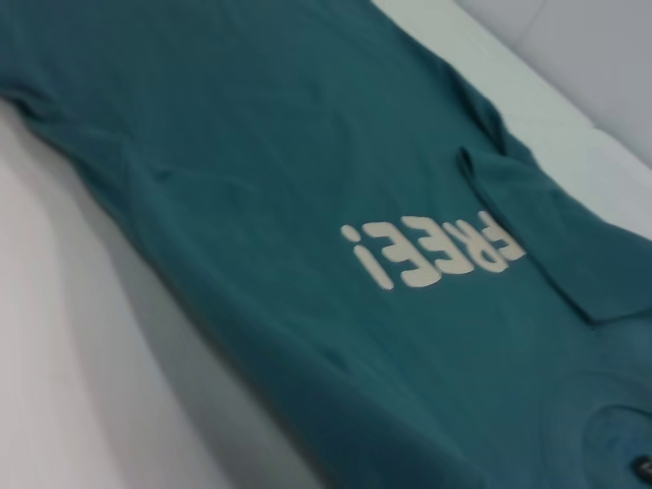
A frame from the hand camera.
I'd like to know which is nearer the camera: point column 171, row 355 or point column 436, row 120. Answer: Point column 171, row 355.
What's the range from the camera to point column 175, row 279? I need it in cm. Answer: Maybe 27.7 cm.
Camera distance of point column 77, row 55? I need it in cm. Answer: About 37.9 cm.
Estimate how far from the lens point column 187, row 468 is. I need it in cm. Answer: About 22.2 cm from the camera.
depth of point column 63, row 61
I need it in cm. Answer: 36.7 cm.
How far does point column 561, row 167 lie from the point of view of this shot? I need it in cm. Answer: It's roughly 65.7 cm from the lens.
